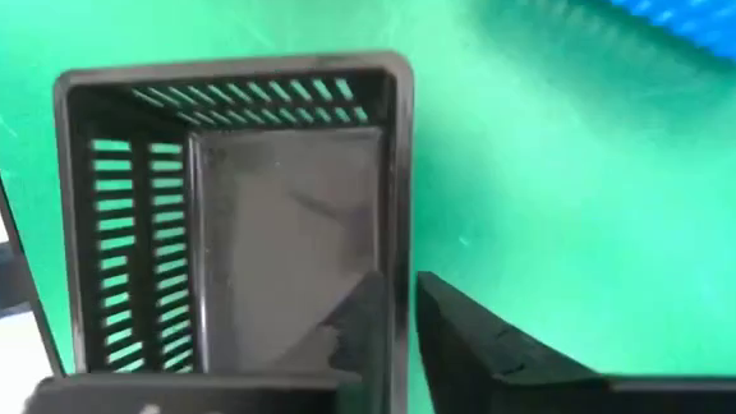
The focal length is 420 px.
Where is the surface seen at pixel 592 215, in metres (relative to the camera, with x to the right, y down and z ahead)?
(0.082, 0.003, 0.154)

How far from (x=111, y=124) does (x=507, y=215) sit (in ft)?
0.47

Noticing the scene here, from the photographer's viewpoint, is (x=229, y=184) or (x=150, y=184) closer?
(x=150, y=184)

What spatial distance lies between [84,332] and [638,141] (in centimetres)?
19.6

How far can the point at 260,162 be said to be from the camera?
0.556ft

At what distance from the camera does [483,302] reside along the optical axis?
16.5 centimetres

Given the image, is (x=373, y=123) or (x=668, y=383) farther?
(x=373, y=123)

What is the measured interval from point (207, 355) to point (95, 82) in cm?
12.3

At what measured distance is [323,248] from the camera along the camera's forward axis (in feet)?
0.56

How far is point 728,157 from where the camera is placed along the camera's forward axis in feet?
0.47

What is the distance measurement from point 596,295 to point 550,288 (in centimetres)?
1.6

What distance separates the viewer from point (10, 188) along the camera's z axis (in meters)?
0.21

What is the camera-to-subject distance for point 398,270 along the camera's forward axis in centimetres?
10.9

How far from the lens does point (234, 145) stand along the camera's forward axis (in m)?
0.17

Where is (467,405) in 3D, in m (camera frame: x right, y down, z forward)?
(0.017, 0.034, 0.069)

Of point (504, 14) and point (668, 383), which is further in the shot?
point (504, 14)

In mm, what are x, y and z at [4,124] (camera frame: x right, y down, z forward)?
(-191, -43, 212)

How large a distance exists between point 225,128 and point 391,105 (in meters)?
0.08

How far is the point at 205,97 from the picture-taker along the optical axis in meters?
0.13

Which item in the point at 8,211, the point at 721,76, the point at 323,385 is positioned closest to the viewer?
the point at 323,385

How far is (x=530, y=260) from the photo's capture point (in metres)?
0.16

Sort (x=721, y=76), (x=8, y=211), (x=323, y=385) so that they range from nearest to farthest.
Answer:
(x=323, y=385)
(x=721, y=76)
(x=8, y=211)

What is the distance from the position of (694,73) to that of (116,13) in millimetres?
238
